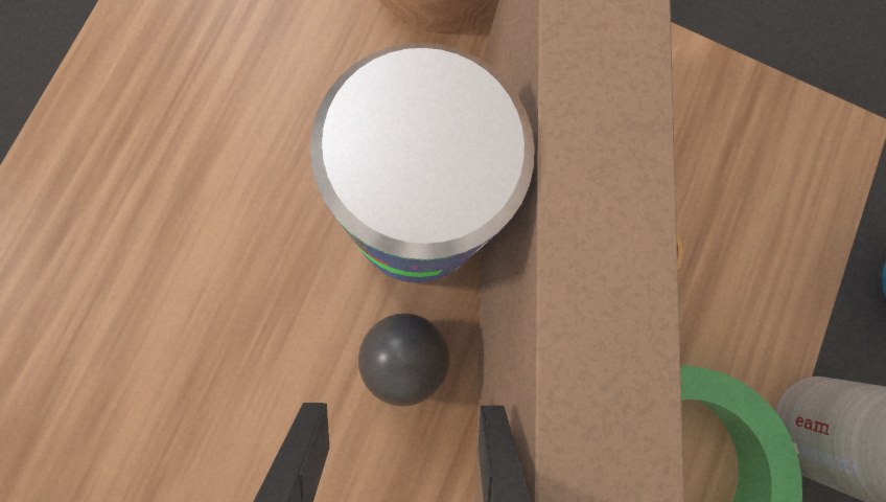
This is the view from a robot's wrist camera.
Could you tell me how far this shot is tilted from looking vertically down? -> 8 deg
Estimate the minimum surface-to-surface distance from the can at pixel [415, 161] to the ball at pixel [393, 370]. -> 1.6 cm
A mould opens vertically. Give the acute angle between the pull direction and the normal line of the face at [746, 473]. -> 90 deg
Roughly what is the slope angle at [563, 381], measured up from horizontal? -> 0 deg
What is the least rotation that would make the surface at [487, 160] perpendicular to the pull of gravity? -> 0 deg
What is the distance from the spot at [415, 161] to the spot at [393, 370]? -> 10.5 cm
